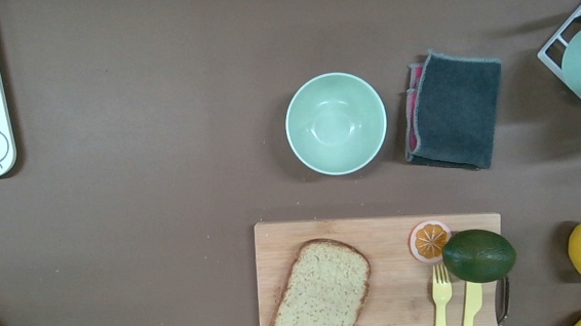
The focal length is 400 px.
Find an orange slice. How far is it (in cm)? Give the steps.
Pixel: (428, 239)
Opposite edges: (420, 259), (436, 221)
Apparent span = √((436 - 420)² + (259 - 221)²) = 41 px
Physical span ≈ 5.6 cm
Distance = focal length · physical span / apparent span = 400 · 5.6 / 41 = 54.6 cm
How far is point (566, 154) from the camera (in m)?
0.53
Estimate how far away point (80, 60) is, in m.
0.51
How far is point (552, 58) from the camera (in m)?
0.51
